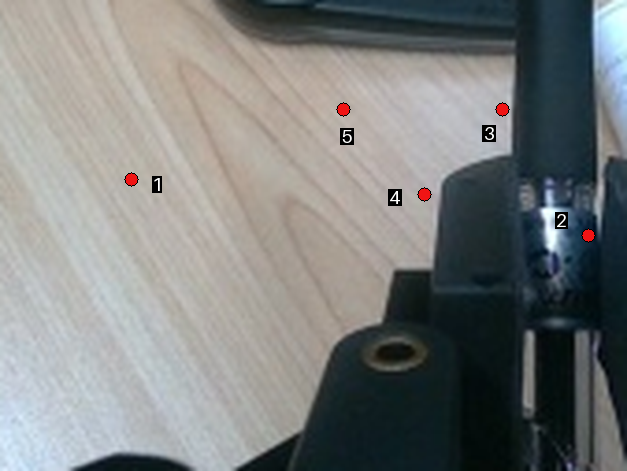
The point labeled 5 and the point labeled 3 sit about 40 mm from each other.
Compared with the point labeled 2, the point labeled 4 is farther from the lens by 89 mm.
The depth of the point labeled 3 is 198 mm.
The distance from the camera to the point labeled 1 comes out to 200 mm.
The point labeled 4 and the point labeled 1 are 69 mm apart.
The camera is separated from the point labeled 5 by 203 mm.
